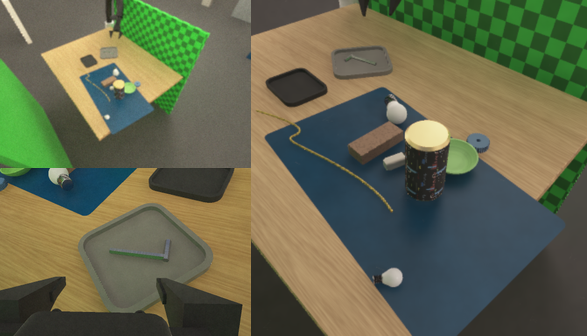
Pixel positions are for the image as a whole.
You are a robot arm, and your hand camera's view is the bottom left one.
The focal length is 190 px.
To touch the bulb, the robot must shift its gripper 118mm left, 105mm up and 251mm forward.
